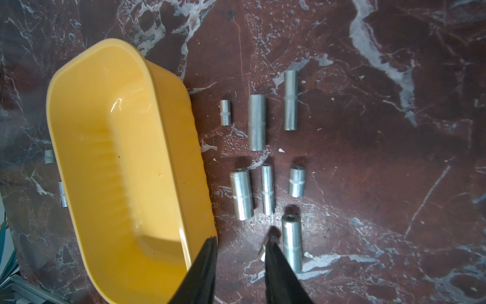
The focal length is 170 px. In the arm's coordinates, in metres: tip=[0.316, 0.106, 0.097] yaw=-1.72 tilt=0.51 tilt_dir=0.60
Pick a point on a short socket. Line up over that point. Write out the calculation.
Short socket: at (240, 175)
Going straight down, the gripper lands at: (268, 197)
Offset right in the picture ≈ -0.026 m
Offset up in the picture ≈ 0.019 m
Picture right, in the arm's axes = (cos(yaw), sin(yaw)) = (cos(-1.72), sin(-1.72)) = (-0.149, -0.989)
Picture up, in the arm's axes = (-sin(yaw), cos(yaw)) = (0.989, -0.149)
Move = offset right × picture right + offset up × picture up = -0.026 × (-0.149, -0.989) + 0.019 × (0.989, -0.149) = (0.023, 0.023) m
Target = tip + move = (0.316, 0.106) + (0.023, 0.023) = (0.339, 0.129) m
Distance to move = √(0.023² + 0.023²) = 0.033 m
Lined up already (within 0.02 m)? 0.033 ≥ 0.02, so no
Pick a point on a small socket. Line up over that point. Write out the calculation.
Small socket: at (225, 108)
Going straight down, the gripper lands at: (268, 197)
Offset right in the picture ≈ -0.045 m
Offset up in the picture ≈ 0.081 m
Picture right, in the arm's axes = (cos(yaw), sin(yaw)) = (cos(-1.72), sin(-1.72)) = (-0.149, -0.989)
Picture up, in the arm's axes = (-sin(yaw), cos(yaw)) = (0.989, -0.149)
Move = offset right × picture right + offset up × picture up = -0.045 × (-0.149, -0.989) + 0.081 × (0.989, -0.149) = (0.087, 0.032) m
Target = tip + move = (0.316, 0.106) + (0.087, 0.032) = (0.403, 0.138) m
Distance to move = √(0.087² + 0.032²) = 0.093 m
Lined up already (within 0.02 m)? 0.093 ≥ 0.02, so no
